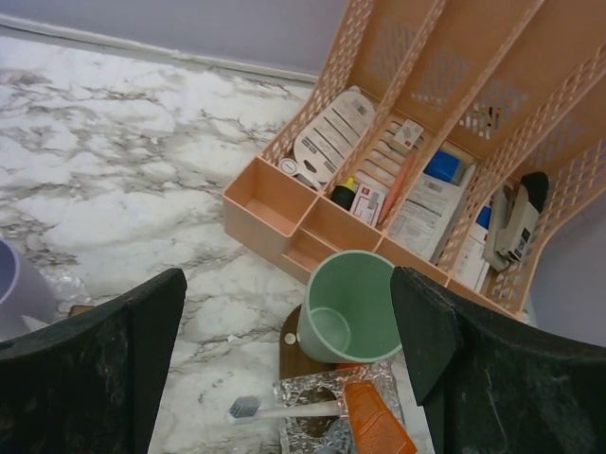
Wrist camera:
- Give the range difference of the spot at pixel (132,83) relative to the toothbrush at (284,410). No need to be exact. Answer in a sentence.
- The depth of the spot at pixel (132,83) minus the depth of the toothbrush at (284,410) comes out to 26 centimetres.
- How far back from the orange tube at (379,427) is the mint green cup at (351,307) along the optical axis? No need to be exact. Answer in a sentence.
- The depth of the mint green cup at (351,307) exceeds that of the orange tube at (379,427) by 12 centimetres.
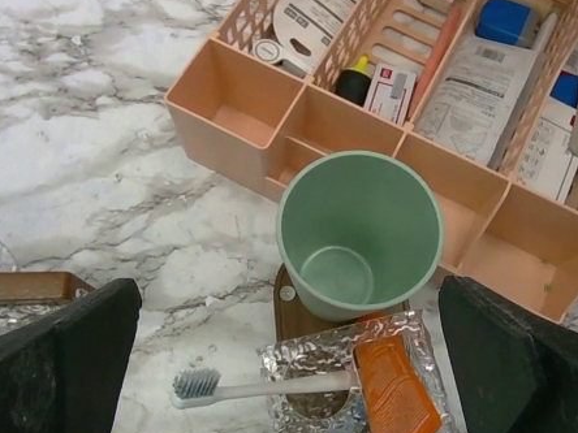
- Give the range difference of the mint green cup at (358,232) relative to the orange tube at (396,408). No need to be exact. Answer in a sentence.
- The depth of the mint green cup at (358,232) minus the depth of the orange tube at (396,408) comes out to 11 centimetres.
